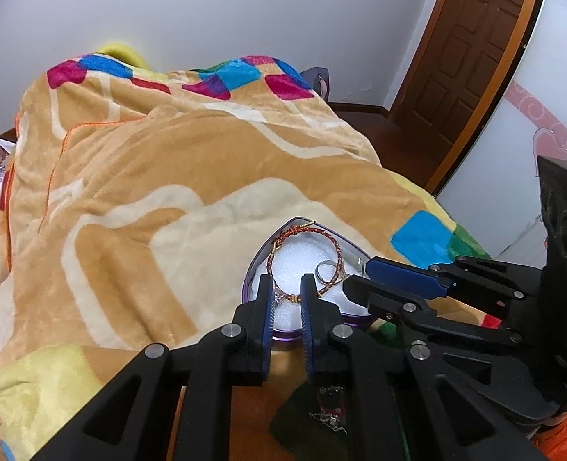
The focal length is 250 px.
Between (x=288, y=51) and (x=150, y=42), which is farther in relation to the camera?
(x=288, y=51)

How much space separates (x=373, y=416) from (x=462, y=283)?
12.3 centimetres

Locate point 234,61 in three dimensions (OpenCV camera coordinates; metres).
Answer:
(-0.142, -0.473, 0.587)

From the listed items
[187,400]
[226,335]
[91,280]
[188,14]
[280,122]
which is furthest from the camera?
[188,14]

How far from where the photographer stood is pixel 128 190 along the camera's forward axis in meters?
0.202

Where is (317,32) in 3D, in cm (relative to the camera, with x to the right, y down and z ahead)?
(19.9, -120.4, 117.9)

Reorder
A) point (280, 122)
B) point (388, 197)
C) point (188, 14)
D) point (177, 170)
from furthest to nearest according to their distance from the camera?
1. point (188, 14)
2. point (280, 122)
3. point (388, 197)
4. point (177, 170)

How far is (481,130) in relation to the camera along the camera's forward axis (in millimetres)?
809

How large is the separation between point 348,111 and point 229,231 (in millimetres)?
1996

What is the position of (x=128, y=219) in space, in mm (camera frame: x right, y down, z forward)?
(-136, -8, 191)

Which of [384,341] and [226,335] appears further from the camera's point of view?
[384,341]

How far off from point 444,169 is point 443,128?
0.747 m

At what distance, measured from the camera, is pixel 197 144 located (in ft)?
0.784

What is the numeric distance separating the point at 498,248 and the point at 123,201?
51.27 inches

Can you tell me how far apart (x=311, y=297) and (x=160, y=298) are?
12.0 centimetres

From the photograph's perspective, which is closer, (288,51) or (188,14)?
(188,14)

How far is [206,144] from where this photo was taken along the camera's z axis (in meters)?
0.243

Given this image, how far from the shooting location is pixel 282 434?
118mm

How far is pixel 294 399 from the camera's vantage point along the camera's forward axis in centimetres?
13.6

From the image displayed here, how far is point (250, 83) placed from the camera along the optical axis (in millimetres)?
565

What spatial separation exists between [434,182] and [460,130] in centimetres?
70.0

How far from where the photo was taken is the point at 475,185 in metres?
0.916

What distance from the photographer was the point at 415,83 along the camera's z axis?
1.571 metres
